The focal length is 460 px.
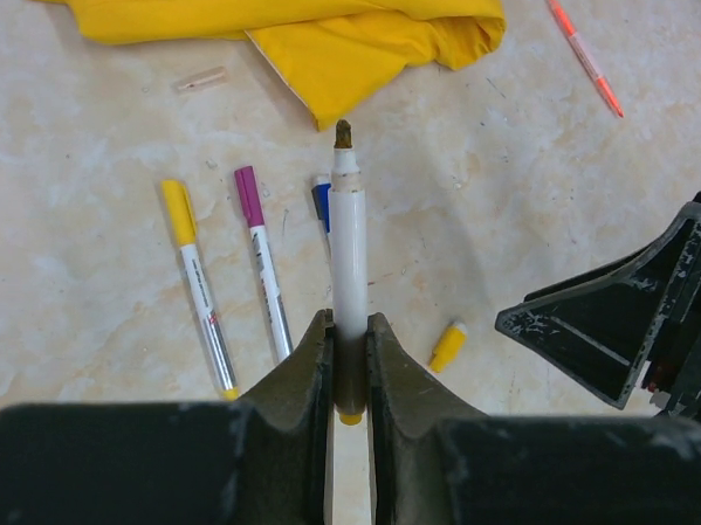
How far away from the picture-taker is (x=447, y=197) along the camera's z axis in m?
0.364

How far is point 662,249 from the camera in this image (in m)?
0.197

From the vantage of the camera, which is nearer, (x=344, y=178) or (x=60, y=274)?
(x=344, y=178)

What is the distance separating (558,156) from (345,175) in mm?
367

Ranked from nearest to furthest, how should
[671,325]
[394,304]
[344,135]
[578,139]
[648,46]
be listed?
[344,135]
[671,325]
[394,304]
[578,139]
[648,46]

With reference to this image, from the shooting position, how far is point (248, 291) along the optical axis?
0.299 meters

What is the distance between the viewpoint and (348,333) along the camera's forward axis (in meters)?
0.120

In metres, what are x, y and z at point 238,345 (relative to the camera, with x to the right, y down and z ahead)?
(-0.072, 0.053, 0.292)

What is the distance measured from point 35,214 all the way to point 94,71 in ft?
0.314

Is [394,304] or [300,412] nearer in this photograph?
[300,412]

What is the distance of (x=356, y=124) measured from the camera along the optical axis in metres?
0.343

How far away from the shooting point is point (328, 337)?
0.120m

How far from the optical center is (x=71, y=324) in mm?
261

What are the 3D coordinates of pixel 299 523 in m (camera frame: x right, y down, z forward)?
(-0.008, 0.040, 0.069)

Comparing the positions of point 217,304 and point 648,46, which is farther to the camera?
point 648,46

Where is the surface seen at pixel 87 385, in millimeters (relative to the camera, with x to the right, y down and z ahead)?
(-151, 70, 259)

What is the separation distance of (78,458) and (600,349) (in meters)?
0.251

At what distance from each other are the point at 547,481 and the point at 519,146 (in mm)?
406

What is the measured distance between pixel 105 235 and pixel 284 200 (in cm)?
11.3

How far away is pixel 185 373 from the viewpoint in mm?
279

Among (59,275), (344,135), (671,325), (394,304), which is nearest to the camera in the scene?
(344,135)

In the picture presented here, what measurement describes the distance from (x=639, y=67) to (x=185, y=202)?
47.2cm

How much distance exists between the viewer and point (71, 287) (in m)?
0.263
